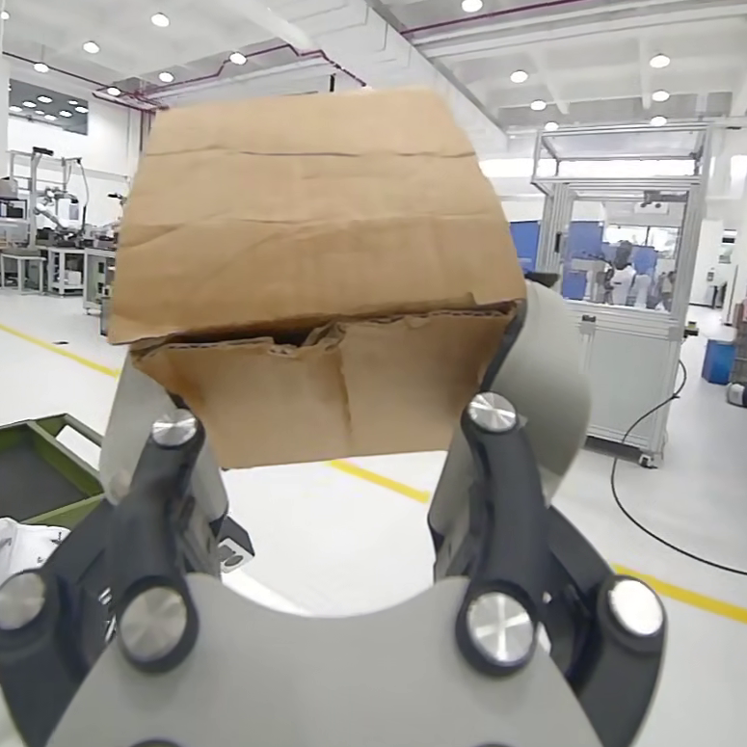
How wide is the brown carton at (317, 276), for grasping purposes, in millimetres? Approx. 83mm.
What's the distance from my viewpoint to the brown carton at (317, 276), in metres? Approx. 0.095m.
